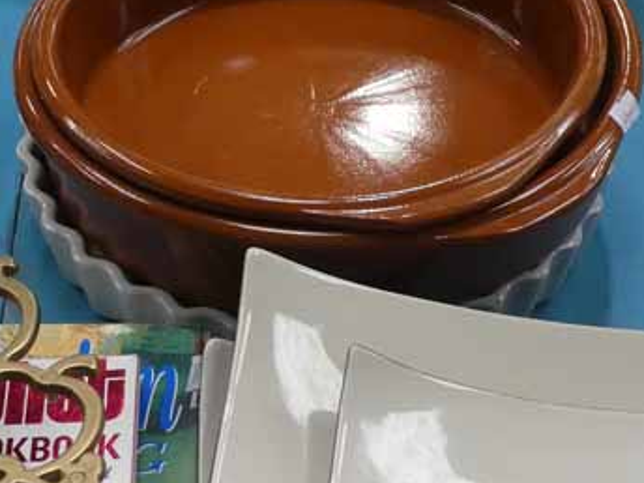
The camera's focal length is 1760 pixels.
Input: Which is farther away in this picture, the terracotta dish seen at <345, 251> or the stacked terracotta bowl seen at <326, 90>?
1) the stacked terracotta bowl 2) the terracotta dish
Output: 1
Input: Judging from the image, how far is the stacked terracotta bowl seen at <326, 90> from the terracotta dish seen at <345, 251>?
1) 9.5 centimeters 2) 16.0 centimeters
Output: 2
